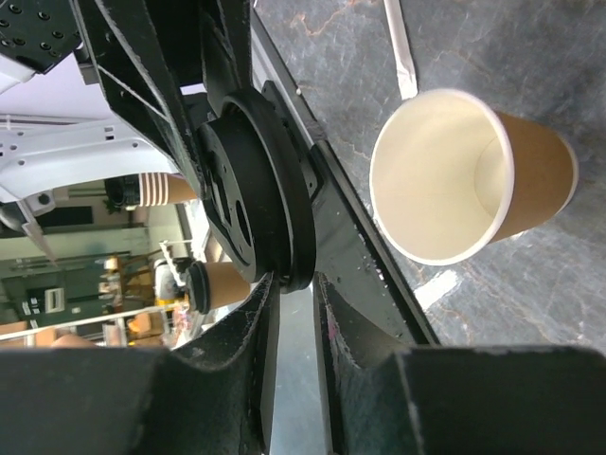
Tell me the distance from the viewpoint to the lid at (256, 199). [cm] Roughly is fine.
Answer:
Estimated at 13cm.
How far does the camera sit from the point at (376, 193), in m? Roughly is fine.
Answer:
0.22m.
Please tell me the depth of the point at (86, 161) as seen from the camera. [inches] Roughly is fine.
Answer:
Roughly 15in.
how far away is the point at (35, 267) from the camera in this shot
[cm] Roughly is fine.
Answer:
It's roughly 416cm from the lens.
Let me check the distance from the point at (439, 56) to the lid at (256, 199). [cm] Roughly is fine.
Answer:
approx 23cm
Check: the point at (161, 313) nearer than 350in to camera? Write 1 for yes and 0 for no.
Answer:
1
